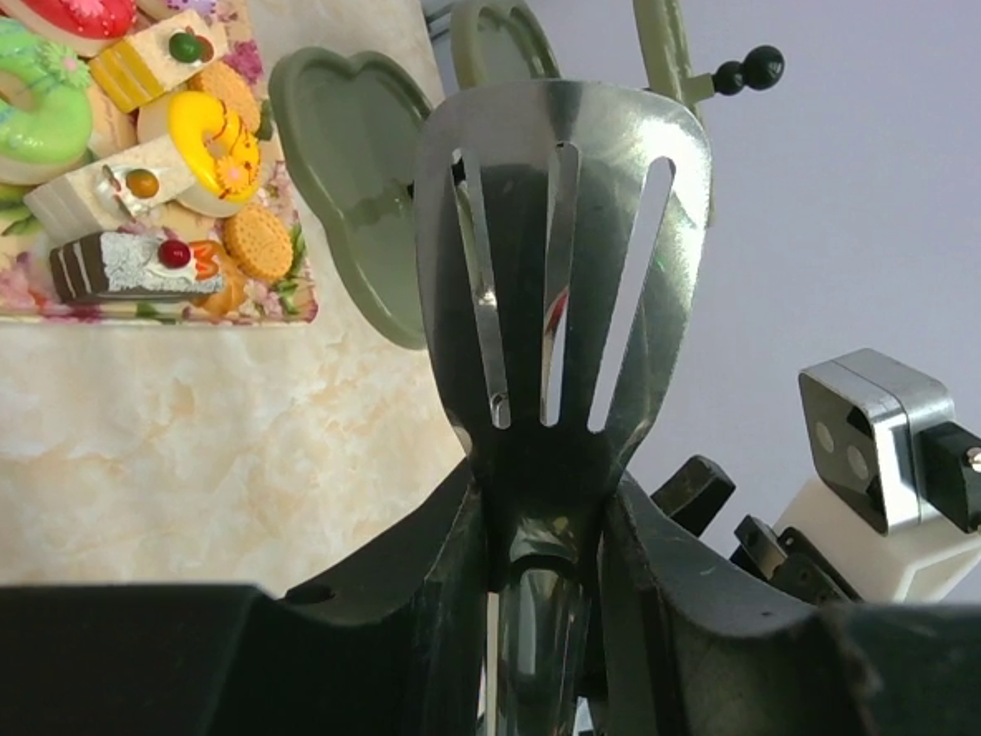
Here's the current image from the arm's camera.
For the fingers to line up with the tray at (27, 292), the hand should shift 22 cm left.
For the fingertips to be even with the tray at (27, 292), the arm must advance 13 cm.
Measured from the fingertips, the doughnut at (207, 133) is 32 cm away.
